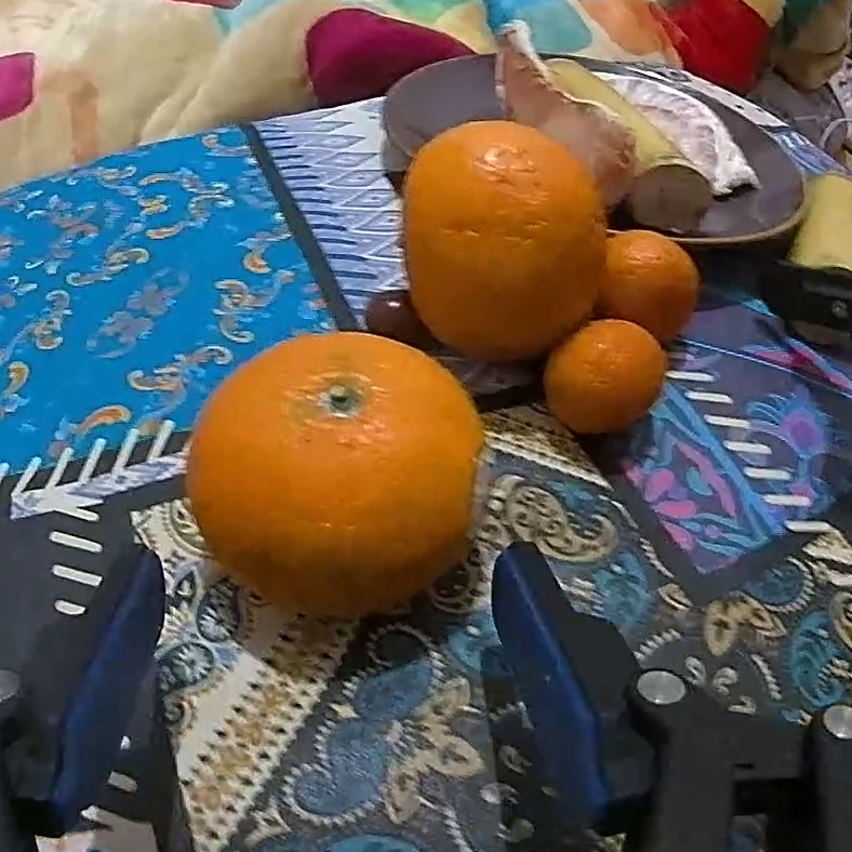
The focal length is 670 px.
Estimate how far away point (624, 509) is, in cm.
15.3
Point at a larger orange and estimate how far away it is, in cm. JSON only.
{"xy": [500, 237], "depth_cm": 15.1}
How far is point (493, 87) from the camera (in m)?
0.314
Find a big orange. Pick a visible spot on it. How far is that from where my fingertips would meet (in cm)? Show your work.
Where the fingertips would meet: pixel (330, 560), depth: about 13.1 cm
Big orange: pixel (335, 469), depth: about 11.6 cm
Forward = object depth - fingertip depth = 11.6 - 13.1 = -1.5 cm
Right of the fingertips: about 0.1 cm
Down from the fingertips: about -2.0 cm
Total distance = sqrt(forward^2 + right^2 + down^2) = sqrt((-1.5)^2 + 0.1^2 + (-2.0)^2) = 2.5 cm
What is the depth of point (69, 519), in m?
0.160
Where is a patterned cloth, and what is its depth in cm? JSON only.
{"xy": [49, 296], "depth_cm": 22.6}
